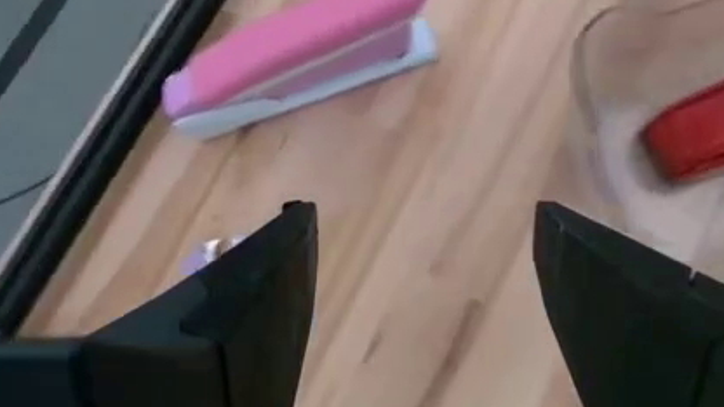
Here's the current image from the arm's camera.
The lateral move that lines the hand up with the pink stapler seen at (300, 46) is 5 centimeters to the left.
Looking down the gripper's axis, the fingertips are behind the pink stapler seen at (300, 46) by 20 centimeters.
